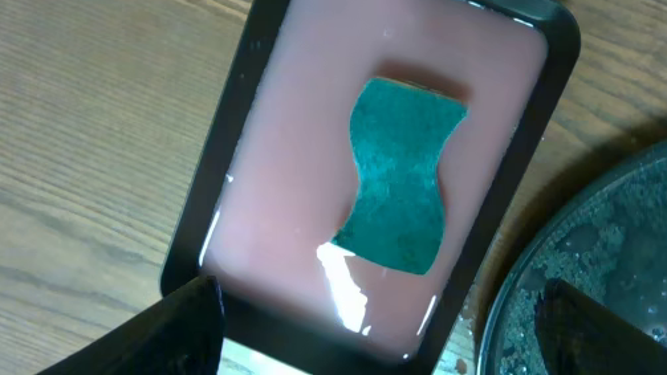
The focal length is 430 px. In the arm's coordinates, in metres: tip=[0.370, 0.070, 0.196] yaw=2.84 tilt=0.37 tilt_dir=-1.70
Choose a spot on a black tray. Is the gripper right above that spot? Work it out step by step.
Black tray: at (268, 333)
Where the gripper would land: (398, 176)
Gap right in the image ≈ -0.089 m
Gap up in the image ≈ -0.114 m
Image right, in the arm's axes = (cos(yaw), sin(yaw)) = (cos(2.84), sin(2.84)) = (-0.955, 0.297)
Image up, in the arm's axes = (-sin(yaw), cos(yaw)) = (-0.297, -0.955)
Move = gap right × image right + gap up × image up = -0.089 × (-0.955, 0.297) + (-0.114) × (-0.297, -0.955) = (0.119, 0.082) m
Goal = tip + move = (0.370, 0.070) + (0.119, 0.082) = (0.489, 0.152) m
Length of the move = √(0.119² + 0.082²) = 0.145 m
Lined up (within 0.02 m)? 0.145 ≥ 0.02, so no
